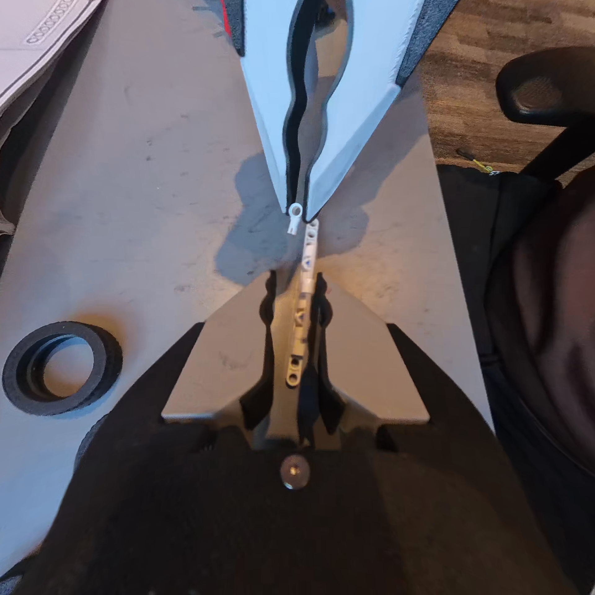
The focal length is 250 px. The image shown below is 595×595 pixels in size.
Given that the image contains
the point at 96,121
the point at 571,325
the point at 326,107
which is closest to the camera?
the point at 326,107

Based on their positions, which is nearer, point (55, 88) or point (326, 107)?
point (326, 107)

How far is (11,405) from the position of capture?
12.0cm

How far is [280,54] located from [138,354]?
0.15 metres

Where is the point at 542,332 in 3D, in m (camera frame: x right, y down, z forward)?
(0.207, 0.029, 0.211)

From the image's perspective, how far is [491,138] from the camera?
1.20 metres

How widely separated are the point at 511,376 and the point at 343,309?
9.22 inches

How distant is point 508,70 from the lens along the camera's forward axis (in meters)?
0.25

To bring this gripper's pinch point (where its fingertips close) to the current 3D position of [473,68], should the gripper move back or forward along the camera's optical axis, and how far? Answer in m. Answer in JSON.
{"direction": "forward", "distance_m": 1.157}

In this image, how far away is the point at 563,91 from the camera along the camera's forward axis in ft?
0.79

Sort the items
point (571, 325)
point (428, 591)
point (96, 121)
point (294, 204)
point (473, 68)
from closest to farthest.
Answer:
point (428, 591), point (294, 204), point (96, 121), point (571, 325), point (473, 68)

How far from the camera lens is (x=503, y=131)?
122.4 cm

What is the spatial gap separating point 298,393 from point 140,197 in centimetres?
15.4

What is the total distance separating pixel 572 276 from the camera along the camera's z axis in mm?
197

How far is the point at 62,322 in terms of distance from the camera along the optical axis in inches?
4.74

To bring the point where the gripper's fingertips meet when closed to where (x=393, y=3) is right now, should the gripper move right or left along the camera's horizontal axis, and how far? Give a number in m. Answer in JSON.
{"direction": "right", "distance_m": 0.031}

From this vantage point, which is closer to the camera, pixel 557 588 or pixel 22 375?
pixel 557 588

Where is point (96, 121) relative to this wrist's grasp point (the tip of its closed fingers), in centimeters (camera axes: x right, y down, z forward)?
(-13.3, -10.2, 1.4)

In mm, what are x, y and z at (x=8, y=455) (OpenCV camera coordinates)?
(-134, 73, 116)

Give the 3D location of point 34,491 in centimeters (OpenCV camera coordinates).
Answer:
(-12.0, 8.8, 11.4)

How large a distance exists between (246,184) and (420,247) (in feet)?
0.42

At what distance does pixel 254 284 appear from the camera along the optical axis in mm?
116

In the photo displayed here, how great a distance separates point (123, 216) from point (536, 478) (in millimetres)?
399

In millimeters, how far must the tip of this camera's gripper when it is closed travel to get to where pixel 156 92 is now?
168

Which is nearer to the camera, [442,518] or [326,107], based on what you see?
[442,518]

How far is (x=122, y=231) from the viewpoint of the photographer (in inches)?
5.91
